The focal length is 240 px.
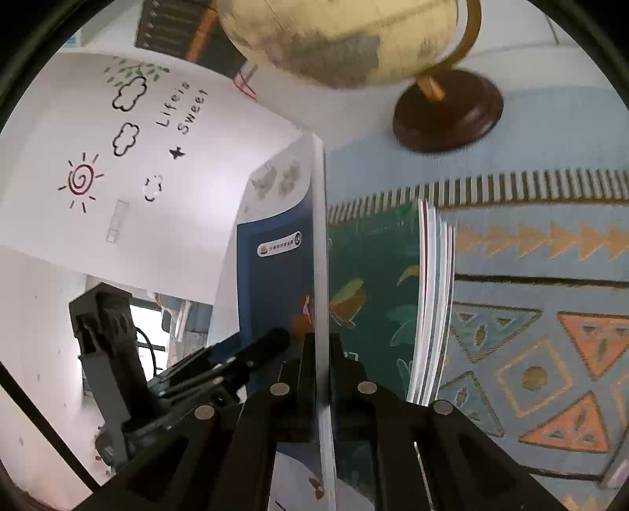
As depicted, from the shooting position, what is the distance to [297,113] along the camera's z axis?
38.6cm

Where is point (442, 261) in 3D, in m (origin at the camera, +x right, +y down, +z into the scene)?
(0.090, -0.012, 0.158)

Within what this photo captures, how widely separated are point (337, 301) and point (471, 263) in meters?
0.11

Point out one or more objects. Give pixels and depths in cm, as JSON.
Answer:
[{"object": "green book", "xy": [374, 283], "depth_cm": 17.5}]

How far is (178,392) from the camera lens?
121mm

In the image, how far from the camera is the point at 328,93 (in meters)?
0.32

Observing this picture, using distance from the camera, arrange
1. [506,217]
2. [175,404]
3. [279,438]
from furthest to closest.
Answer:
[506,217], [175,404], [279,438]

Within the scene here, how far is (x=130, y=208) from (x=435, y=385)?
155.5cm

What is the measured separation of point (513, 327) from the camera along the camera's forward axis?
12.2 centimetres

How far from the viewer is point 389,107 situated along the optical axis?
0.26 meters

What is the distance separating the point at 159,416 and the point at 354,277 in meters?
0.17

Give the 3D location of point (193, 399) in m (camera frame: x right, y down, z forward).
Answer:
(-0.071, 0.069, 0.113)

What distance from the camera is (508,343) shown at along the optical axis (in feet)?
0.40

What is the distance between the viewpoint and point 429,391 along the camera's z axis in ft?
0.49

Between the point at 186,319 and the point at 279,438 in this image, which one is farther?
the point at 186,319

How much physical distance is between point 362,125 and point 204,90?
1671mm

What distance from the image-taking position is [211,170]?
1331 millimetres

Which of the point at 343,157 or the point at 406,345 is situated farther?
the point at 343,157
